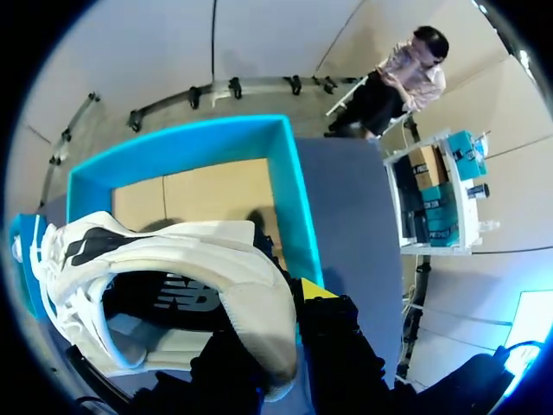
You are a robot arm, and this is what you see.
Find the real distance, not the image one, between the shoebox at (285, 200) and the surface at (196, 200).
Options: 16.7 cm | 10.7 cm
Answer: 16.7 cm
Would the shoebox at (285, 200) be more than 40 cm from the camera in this shot?
Options: Yes | No
Answer: No
Work out how far the surface at (315, 150) is from the camera's viewpoint.
Options: 21.9 cm | 39.0 cm
Answer: 39.0 cm
i need the depth for the surface at (190, 176)
Options: 55.5 cm | 101.9 cm | 30.3 cm
Answer: 30.3 cm
The surface at (344, 175) is how far from the camera?
Options: 83.8 cm | 40.1 cm
Answer: 40.1 cm
What's the depth to the surface at (196, 200)?
Options: 15.8 cm | 30.3 cm
Answer: 30.3 cm
